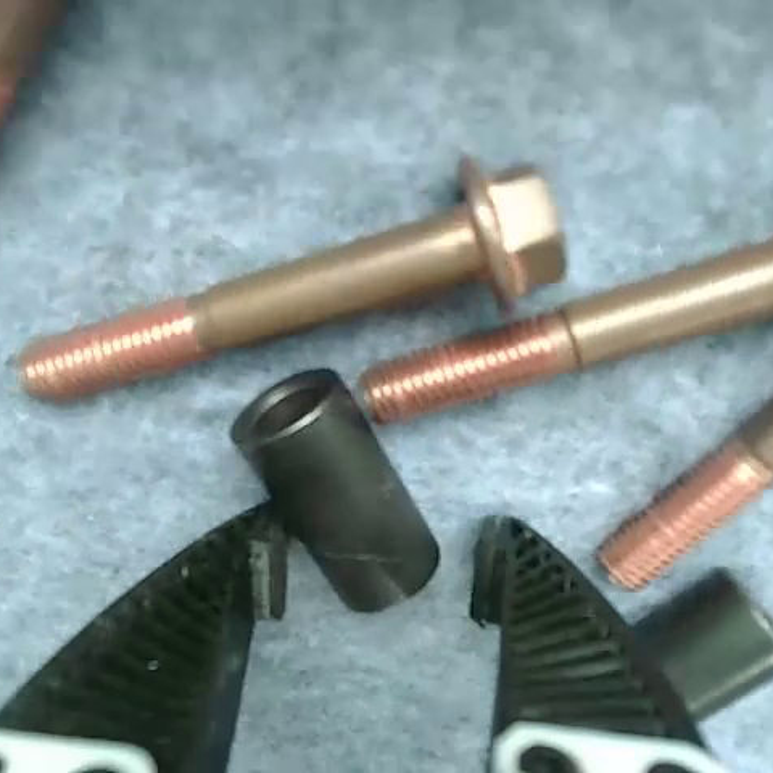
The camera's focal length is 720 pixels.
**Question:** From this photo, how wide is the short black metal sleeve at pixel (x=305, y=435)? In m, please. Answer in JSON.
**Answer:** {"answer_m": 0.018}

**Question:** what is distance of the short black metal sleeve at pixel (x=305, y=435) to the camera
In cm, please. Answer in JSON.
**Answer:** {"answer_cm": 9.5}

